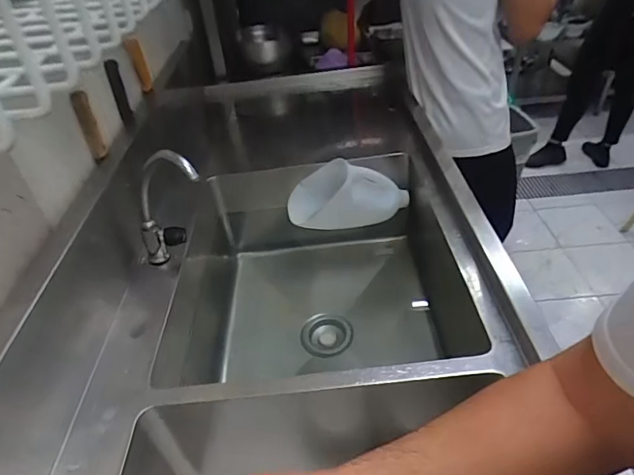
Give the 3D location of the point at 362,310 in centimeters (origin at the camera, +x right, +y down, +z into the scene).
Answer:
(12.5, 20.1, 123.2)

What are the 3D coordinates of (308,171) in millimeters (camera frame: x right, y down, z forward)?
(-21, -161, 1083)

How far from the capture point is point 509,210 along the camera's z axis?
4.340 feet

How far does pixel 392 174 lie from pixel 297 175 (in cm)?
26.1

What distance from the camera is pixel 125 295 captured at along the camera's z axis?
81.4cm

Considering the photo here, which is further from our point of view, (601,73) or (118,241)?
(601,73)

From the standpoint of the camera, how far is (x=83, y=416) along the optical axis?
597mm

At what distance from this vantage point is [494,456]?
0.36 metres

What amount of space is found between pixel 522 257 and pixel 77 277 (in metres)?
1.81

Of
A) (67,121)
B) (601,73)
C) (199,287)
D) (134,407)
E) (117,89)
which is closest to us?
(134,407)

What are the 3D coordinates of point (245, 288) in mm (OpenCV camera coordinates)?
(-194, 138, 1212)

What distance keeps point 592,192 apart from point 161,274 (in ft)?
7.57

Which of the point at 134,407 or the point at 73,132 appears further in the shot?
the point at 73,132

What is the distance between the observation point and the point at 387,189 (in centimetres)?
110.3

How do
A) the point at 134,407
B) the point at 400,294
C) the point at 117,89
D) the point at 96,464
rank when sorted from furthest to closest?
the point at 400,294 → the point at 117,89 → the point at 134,407 → the point at 96,464

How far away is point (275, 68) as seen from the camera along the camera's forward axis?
1546 mm

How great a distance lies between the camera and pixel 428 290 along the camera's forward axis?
4.260 ft

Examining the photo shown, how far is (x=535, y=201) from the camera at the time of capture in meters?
2.31

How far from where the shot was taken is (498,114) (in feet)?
3.96

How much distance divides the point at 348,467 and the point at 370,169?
76.7 centimetres

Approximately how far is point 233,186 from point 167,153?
0.44 meters

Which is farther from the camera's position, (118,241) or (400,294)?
(400,294)

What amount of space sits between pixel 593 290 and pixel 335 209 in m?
1.36
